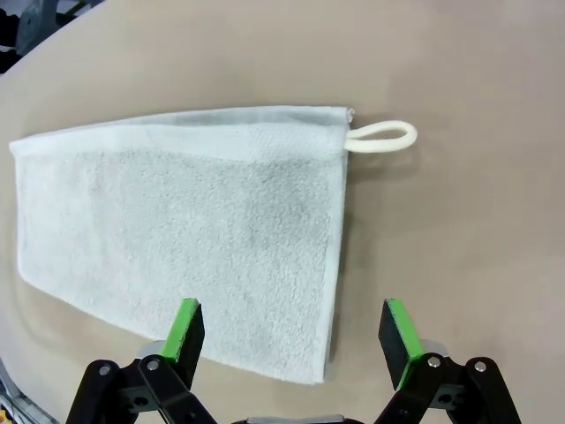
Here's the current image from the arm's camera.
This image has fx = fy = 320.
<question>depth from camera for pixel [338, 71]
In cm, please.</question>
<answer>It's roughly 16.5 centimeters from the lens.</answer>
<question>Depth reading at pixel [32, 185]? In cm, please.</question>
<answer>About 27.4 centimeters from the camera.</answer>
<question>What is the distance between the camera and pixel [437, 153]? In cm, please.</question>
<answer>Roughly 15.7 centimeters.</answer>
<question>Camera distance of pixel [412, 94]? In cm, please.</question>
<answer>Depth: 15.5 centimeters.</answer>
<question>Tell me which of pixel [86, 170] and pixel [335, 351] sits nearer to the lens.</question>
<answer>Pixel [335, 351] sits closer.</answer>
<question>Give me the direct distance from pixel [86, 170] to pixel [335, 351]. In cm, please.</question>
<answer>~24.5 centimeters</answer>
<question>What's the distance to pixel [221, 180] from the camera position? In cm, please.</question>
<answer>19.9 centimeters or so.</answer>
